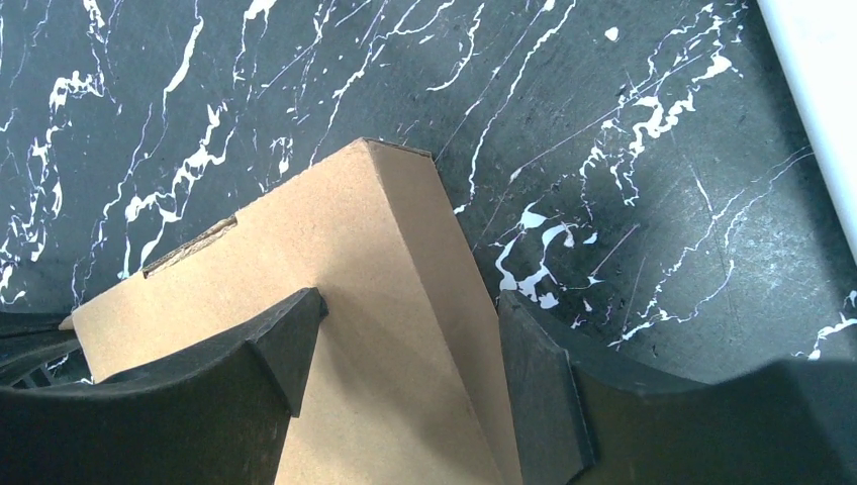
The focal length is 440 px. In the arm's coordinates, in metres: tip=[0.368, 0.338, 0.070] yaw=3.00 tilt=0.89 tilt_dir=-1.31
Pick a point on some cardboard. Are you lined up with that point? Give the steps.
Cardboard: pixel (352, 231)
Where the gripper would land if lowered vertically: (406, 298)
Error right in the image ≈ -0.015 m
Error up in the image ≈ 0.023 m
Image right, in the arm's axes = (cos(yaw), sin(yaw)) = (cos(3.00), sin(3.00)) = (-0.990, 0.141)
Image up, in the arm's axes = (-sin(yaw), cos(yaw)) = (-0.141, -0.990)
Move = error right · image right + error up · image up = -0.015 · (-0.990, 0.141) + 0.023 · (-0.141, -0.990) = (0.012, -0.025) m
New position = tip + move = (0.368, 0.338) + (0.012, -0.025) = (0.380, 0.313) m
Distance to move = √(0.012² + (-0.025)²) = 0.028 m
Lined up (within 0.02 m)? 0.028 ≥ 0.02, so no
